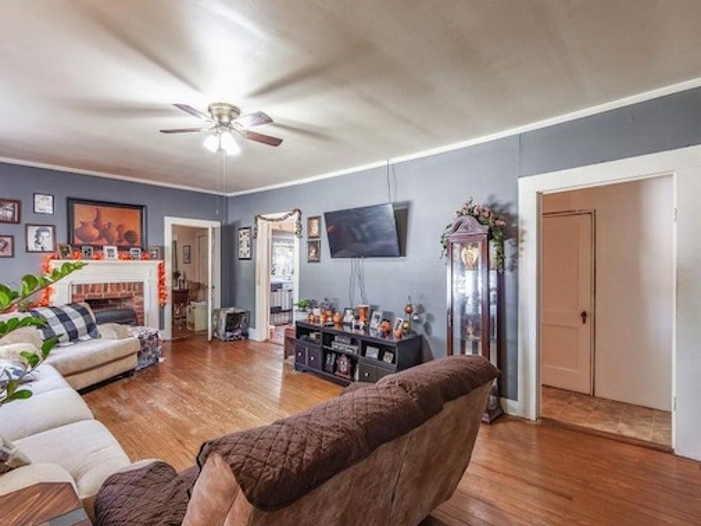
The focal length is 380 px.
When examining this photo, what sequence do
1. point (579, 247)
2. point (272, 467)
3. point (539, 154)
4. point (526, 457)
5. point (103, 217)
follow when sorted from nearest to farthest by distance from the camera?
1. point (272, 467)
2. point (526, 457)
3. point (539, 154)
4. point (579, 247)
5. point (103, 217)

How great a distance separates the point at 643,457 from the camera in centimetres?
271

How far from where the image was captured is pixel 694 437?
8.75ft

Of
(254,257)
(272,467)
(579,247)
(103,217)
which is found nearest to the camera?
(272,467)

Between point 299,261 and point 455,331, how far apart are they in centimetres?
281

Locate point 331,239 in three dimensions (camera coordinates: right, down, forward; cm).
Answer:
(-27, -31, 500)

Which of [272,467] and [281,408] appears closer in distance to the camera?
[272,467]

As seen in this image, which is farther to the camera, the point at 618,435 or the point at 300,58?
the point at 618,435

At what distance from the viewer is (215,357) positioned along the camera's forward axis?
5205 millimetres

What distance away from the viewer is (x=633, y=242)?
151 inches

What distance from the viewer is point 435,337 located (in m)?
4.08

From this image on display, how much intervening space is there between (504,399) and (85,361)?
4077 mm

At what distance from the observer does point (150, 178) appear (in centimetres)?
565

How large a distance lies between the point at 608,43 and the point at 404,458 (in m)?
2.45

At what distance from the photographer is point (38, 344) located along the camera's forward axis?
3741 mm

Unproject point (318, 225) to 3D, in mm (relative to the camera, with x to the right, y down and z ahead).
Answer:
(-475, -531, 5386)

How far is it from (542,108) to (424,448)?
2.79m

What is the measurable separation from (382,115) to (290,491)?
9.63 feet

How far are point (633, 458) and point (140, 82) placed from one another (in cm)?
430

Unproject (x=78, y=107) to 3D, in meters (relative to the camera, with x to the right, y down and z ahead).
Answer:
(-2.19, -1.25, 2.95)

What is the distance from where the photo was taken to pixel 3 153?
431cm

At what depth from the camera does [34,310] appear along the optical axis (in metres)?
4.05

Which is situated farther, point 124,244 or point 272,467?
point 124,244
